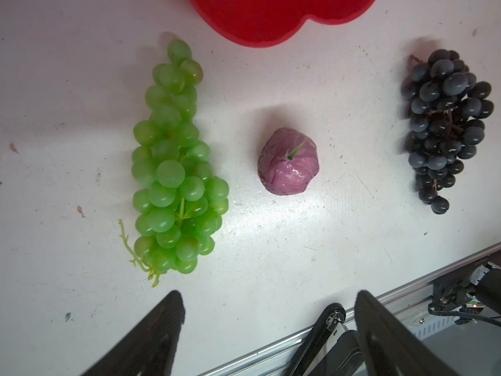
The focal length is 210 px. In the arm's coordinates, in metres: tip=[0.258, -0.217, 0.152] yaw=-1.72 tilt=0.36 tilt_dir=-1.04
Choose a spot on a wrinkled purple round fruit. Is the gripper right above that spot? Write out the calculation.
Wrinkled purple round fruit: at (288, 162)
Where the gripper would land: (230, 203)
Gap right in the image ≈ 0.044 m
Gap up in the image ≈ 0.047 m
Image right, in the arm's axes = (cos(yaw), sin(yaw)) = (cos(-1.72), sin(-1.72)) = (-0.149, -0.989)
Image up, in the arm's axes = (-sin(yaw), cos(yaw)) = (0.989, -0.149)
Move = gap right × image right + gap up × image up = 0.044 × (-0.149, -0.989) + 0.047 × (0.989, -0.149) = (0.040, -0.051) m
New position = tip + move = (0.258, -0.217) + (0.040, -0.051) = (0.298, -0.268) m
Length of the move = √(0.040² + (-0.051)²) = 0.065 m
Lined up (within 0.02 m)? 0.065 ≥ 0.02, so no
